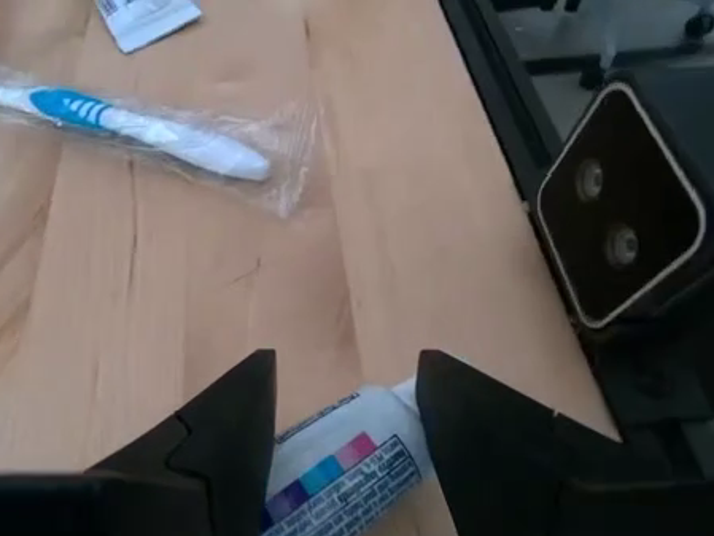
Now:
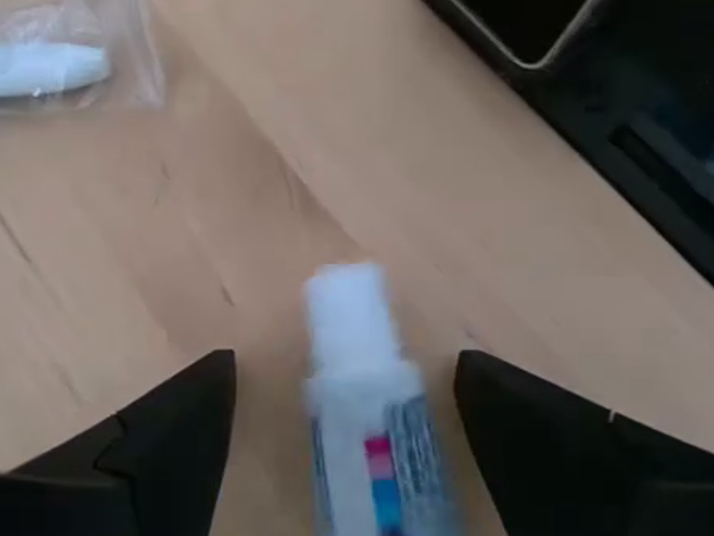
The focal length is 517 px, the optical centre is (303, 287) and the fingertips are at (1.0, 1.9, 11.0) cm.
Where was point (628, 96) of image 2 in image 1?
[686, 403]
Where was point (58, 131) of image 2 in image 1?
[204, 199]
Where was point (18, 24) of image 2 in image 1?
[223, 122]
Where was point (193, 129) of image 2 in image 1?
[295, 244]
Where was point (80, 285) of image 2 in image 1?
[149, 311]
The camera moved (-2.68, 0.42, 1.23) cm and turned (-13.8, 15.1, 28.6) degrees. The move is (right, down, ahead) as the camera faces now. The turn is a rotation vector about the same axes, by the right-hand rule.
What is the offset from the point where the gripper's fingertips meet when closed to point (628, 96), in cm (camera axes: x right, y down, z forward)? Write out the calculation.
Same point in image 1: (686, 403)
Lens distortion: small
Corrected for the turn = (686, 403) rotated by (13.8, -15.1, -28.6) degrees = (493, 133)
Shift in x = 493 - 628 = -135 px
Pixels from centre = 493 - 303 = 190 px
Depth = (focal length * move right - pixels from centre * move ahead) / shift = (517 * (-2.68) - 190 * 1.23) / (-135) = (-1385.56 - 233.7) / (-135) = -1619.26 / (-135) = 12.0 cm
Right of the camera ~ 7.7 cm
Down from the camera ~ -4.5 cm
From the fingertips = (right, down, depth) - fingertips = (7.7, -4.5, 12.0) - (1.0, 1.9, 11.0) = (6.7, -6.4, 1.0) cm
Is that point where the fingertips would close? no
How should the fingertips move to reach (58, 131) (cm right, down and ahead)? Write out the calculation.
Same point in image 1: (204, 199)
Lens distortion: small
Corrected for the turn = (204, 199) rotated by (13.8, -15.1, -28.6) degrees = (-26, 159)
Shift in x = -26 - 58 = -84 px
Pixels from centre = -26 - 303 = -329 px
Depth = (focal length * move right - pixels from centre * move ahead) / shift = (517 * (-2.68) - (-329) * 1.23) / (-84) = (-1385.56 - (-404.67)) / (-84) = -980.89 / (-84) = 11.7 cm
Right of the camera = (x - centre x) * depth / focal length = (58 - 303) * 11.7 / 517 = -5.5 cm
Down from the camera = (y - centre y) * depth / focal length = (131 - 287) * 11.7 / 517 = -3.5 cm
From the fingertips = (right, down, depth) - fingertips = (-5.5, -3.5, 11.7) - (1.0, 1.9, 11.0) = (-6.5, -5.4, 0.7) cm
Is that point where the fingertips would close? no
